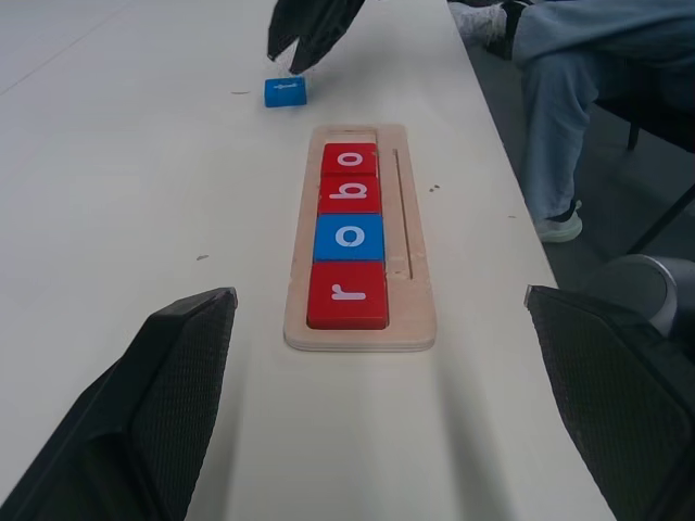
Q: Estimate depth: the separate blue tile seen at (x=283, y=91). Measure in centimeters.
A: 31.2 cm
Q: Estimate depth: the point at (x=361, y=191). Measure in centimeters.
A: 22.3 cm
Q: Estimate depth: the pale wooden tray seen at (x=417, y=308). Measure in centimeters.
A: 17.6 cm
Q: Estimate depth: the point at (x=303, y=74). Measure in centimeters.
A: 35.4 cm
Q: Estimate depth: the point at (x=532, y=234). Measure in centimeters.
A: 21.3 cm
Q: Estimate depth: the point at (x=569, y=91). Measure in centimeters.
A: 94.7 cm
